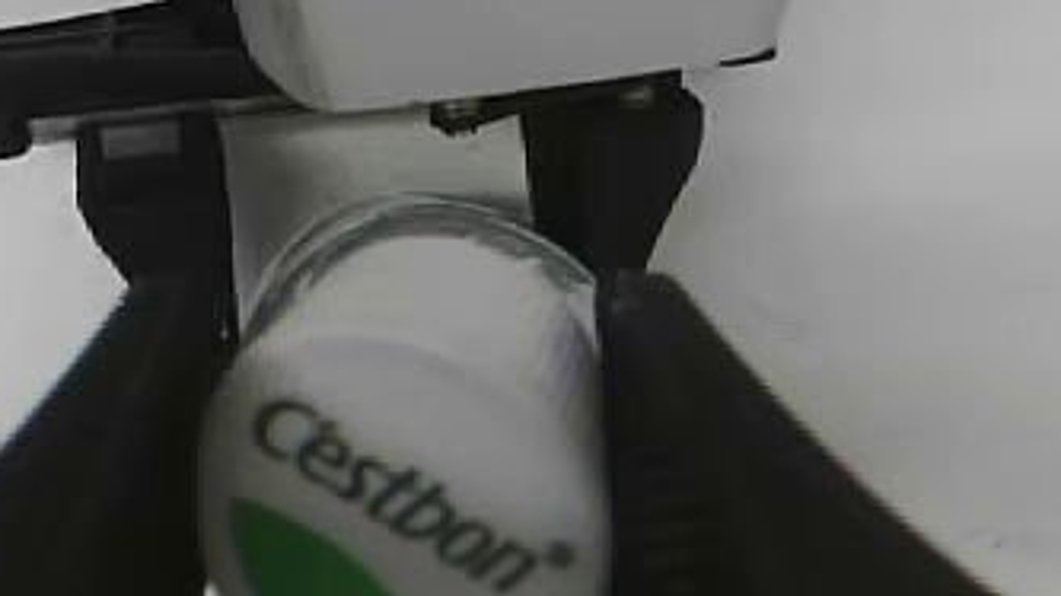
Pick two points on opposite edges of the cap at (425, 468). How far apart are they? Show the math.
Actual size ≈ 2.7 cm
Edge pixels: (198, 481), (599, 459)
Size in pixels = sqrt((599 - 198)^2 + (481 - 459)^2) = 402 px
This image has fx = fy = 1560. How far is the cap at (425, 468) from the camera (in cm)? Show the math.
Distance = focal length * actual size / size in pixels = 1560 * 2.7 / 402 = 10.5 cm
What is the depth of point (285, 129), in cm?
32.3
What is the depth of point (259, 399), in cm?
10.2
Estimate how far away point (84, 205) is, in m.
0.26
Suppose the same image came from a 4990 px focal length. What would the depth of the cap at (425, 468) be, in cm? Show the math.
Distance = focal length * actual size / size in pixels = 4990 * 2.7 / 402 = 33.5 cm
